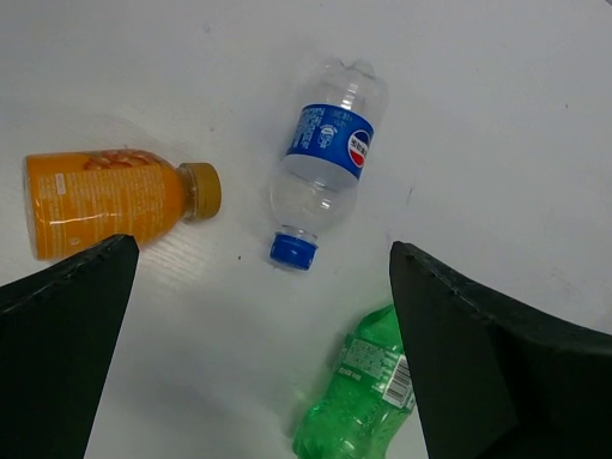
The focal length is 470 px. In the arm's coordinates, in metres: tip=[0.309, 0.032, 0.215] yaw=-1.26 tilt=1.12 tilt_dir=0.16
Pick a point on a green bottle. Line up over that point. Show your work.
Green bottle: at (344, 436)
Where the gripper would land: (185, 274)
Offset right in the image ≈ 0.103 m
Offset up in the image ≈ -0.104 m
Image right, in the arm's axes = (cos(yaw), sin(yaw)) = (cos(-1.26), sin(-1.26)) = (0.306, -0.952)
Image up, in the arm's axes = (-sin(yaw), cos(yaw)) = (0.952, 0.306)
Move = offset right * image right + offset up * image up = 0.103 * (0.306, -0.952) + (-0.104) * (0.952, 0.306) = (-0.067, -0.130) m
New position = tip + move = (0.309, 0.032) + (-0.067, -0.130) = (0.242, -0.098) m
Distance to move = sqrt((-0.067)^2 + (-0.130)^2) = 0.146 m
Lined up already (within 0.02 m)? 0.146 >= 0.02, so no
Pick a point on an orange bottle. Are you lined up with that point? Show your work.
Orange bottle: at (85, 197)
Where the gripper would land: (185, 274)
Offset right in the image ≈ -0.065 m
Offset up in the image ≈ 0.038 m
Image right, in the arm's axes = (cos(yaw), sin(yaw)) = (cos(-1.26), sin(-1.26)) = (0.306, -0.952)
Image up, in the arm's axes = (-sin(yaw), cos(yaw)) = (0.952, 0.306)
Move = offset right * image right + offset up * image up = -0.065 * (0.306, -0.952) + 0.038 * (0.952, 0.306) = (0.016, 0.074) m
New position = tip + move = (0.309, 0.032) + (0.016, 0.074) = (0.325, 0.106) m
Distance to move = sqrt(0.016^2 + 0.074^2) = 0.076 m
Lined up (within 0.02 m)? 0.076 >= 0.02, so no
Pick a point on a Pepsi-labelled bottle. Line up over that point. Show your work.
Pepsi-labelled bottle: at (317, 176)
Where the gripper would land: (185, 274)
Offset right in the image ≈ 0.081 m
Offset up in the image ≈ 0.066 m
Image right, in the arm's axes = (cos(yaw), sin(yaw)) = (cos(-1.26), sin(-1.26)) = (0.306, -0.952)
Image up, in the arm's axes = (-sin(yaw), cos(yaw)) = (0.952, 0.306)
Move = offset right * image right + offset up * image up = 0.081 * (0.306, -0.952) + 0.066 * (0.952, 0.306) = (0.088, -0.057) m
New position = tip + move = (0.309, 0.032) + (0.088, -0.057) = (0.397, -0.025) m
Distance to move = sqrt(0.088^2 + (-0.057)^2) = 0.105 m
Lined up already (within 0.02 m)? 0.105 >= 0.02, so no
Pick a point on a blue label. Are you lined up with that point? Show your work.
Blue label: at (333, 134)
Where the gripper would land: (185, 274)
Offset right in the image ≈ 0.088 m
Offset up in the image ≈ 0.095 m
Image right, in the arm's axes = (cos(yaw), sin(yaw)) = (cos(-1.26), sin(-1.26)) = (0.306, -0.952)
Image up, in the arm's axes = (-sin(yaw), cos(yaw)) = (0.952, 0.306)
Move = offset right * image right + offset up * image up = 0.088 * (0.306, -0.952) + 0.095 * (0.952, 0.306) = (0.117, -0.055) m
New position = tip + move = (0.309, 0.032) + (0.117, -0.055) = (0.426, -0.023) m
Distance to move = sqrt(0.117^2 + (-0.055)^2) = 0.129 m
Lined up (within 0.02 m)? 0.129 >= 0.02, so no
